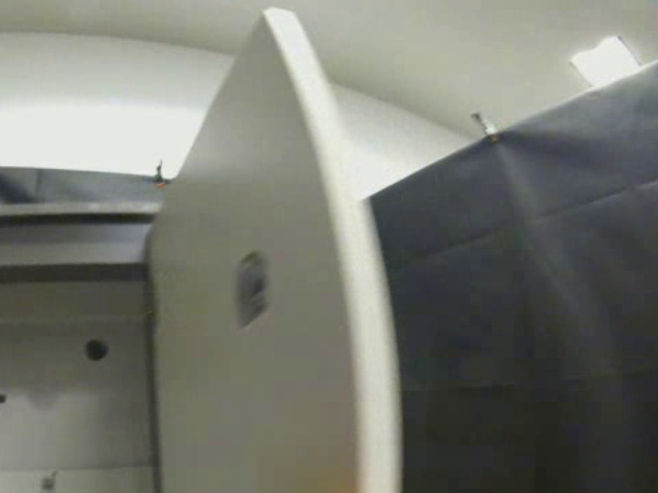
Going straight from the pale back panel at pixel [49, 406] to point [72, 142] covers nine hundred ninety-three millimetres.
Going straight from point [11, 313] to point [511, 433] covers one thousand forty millimetres.
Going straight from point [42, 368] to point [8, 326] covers one hundred four millimetres.
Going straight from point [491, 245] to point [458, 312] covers two hundred eight millimetres.
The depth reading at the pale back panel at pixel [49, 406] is five hundred sixty-four millimetres.
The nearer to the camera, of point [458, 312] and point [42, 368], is point [42, 368].
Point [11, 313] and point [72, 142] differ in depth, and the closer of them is point [11, 313].
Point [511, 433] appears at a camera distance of eight hundred fifty-seven millimetres.
